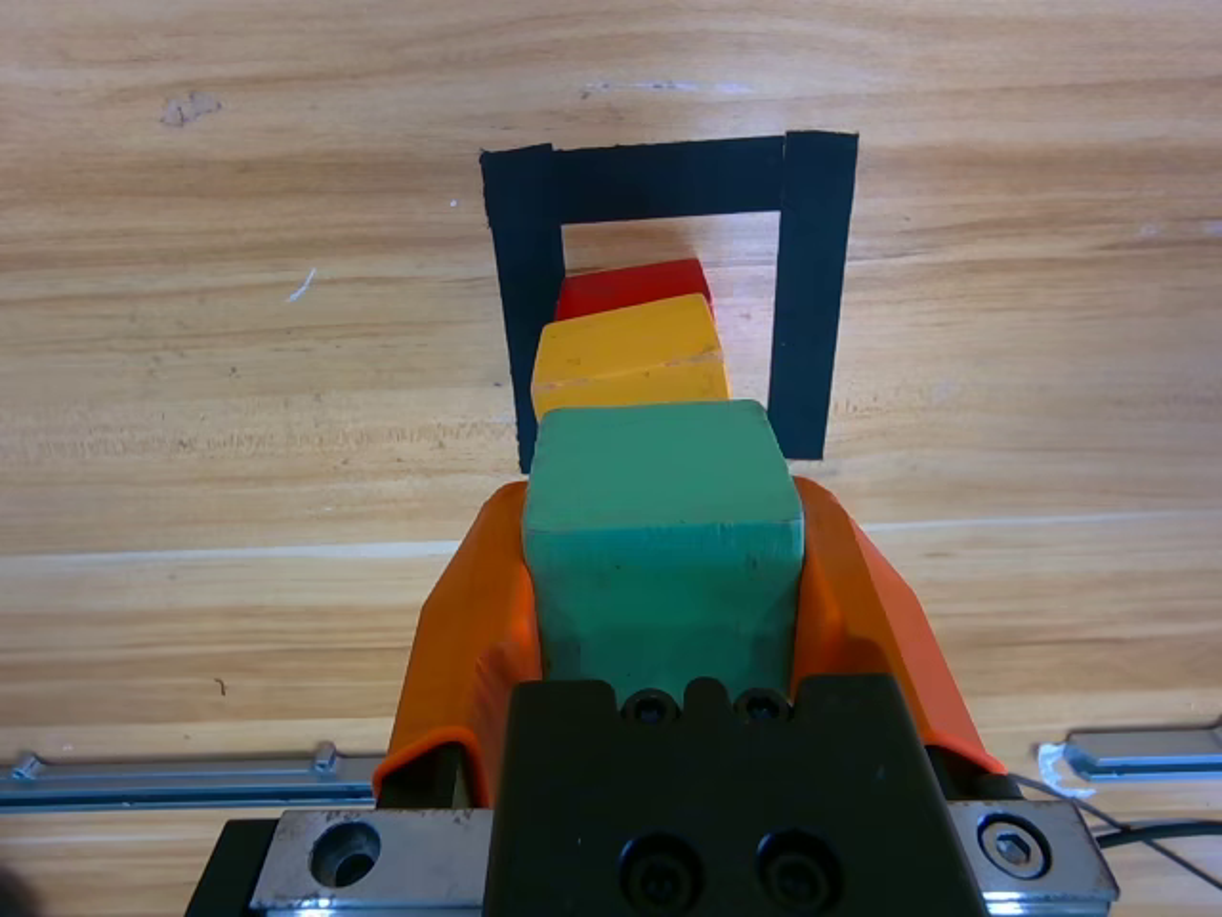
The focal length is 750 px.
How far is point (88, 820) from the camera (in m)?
0.36
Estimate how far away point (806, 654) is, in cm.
11.4
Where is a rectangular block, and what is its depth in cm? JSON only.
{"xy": [663, 545], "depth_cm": 11.1}
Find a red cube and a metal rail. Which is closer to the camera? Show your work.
Red cube: pixel (632, 287), depth ~ 20.5 cm
Metal rail: pixel (170, 770), depth ~ 33.0 cm
Compare the depths: 20.5 < 33.0
Answer: red cube
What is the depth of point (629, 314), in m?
0.18
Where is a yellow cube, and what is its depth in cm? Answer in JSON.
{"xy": [629, 358], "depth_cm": 15.6}
